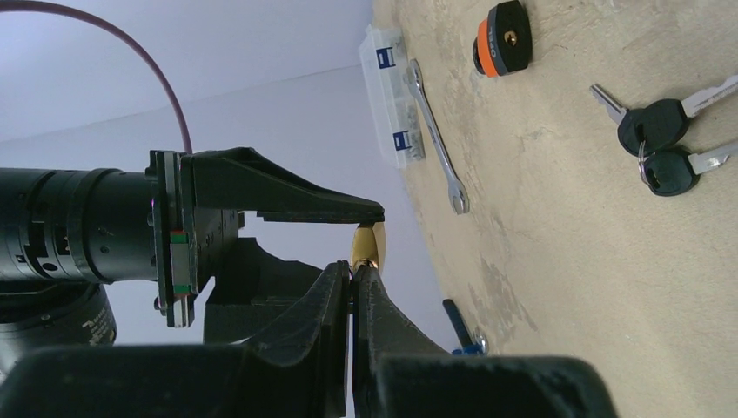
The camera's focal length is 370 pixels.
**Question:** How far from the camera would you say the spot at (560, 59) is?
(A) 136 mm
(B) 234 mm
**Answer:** (B) 234 mm

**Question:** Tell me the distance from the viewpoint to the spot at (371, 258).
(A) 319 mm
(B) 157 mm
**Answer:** (B) 157 mm

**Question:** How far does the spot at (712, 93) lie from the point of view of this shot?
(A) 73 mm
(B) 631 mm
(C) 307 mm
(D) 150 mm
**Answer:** (D) 150 mm

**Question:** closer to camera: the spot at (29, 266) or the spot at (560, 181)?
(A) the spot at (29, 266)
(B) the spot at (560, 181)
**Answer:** (A) the spot at (29, 266)

